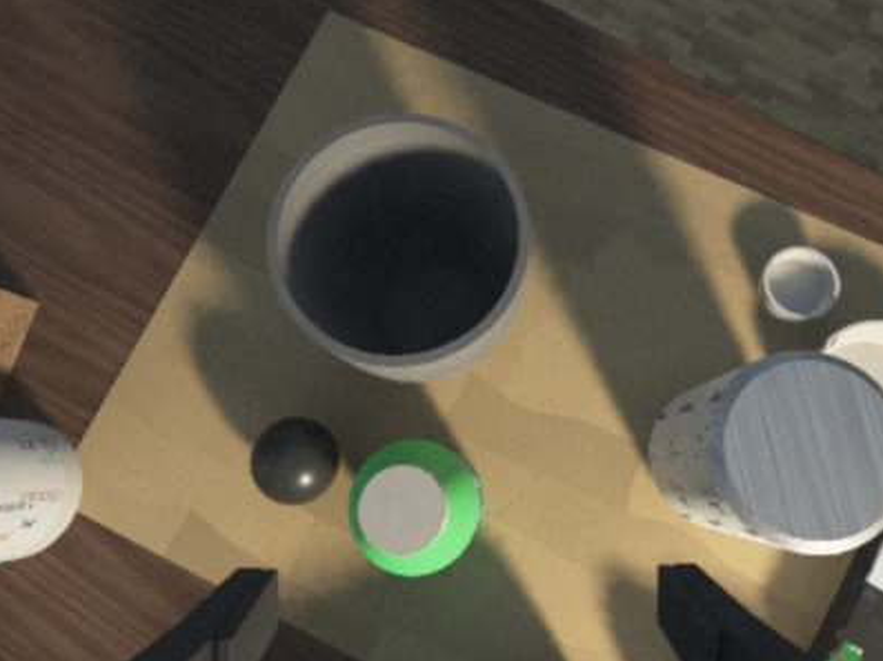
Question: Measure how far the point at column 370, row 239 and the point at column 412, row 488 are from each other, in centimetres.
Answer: 12.7 cm

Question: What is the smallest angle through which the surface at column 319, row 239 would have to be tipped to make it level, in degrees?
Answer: 87 degrees

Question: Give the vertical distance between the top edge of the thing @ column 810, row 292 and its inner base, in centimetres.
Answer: 1.1 cm

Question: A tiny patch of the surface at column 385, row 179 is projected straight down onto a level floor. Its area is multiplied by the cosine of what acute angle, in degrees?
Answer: 87 degrees

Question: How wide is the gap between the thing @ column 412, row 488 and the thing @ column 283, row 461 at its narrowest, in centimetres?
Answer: 1.8 cm

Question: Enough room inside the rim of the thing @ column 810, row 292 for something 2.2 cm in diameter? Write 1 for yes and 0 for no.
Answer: 1

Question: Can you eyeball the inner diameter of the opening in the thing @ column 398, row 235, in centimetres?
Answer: 8.2 cm

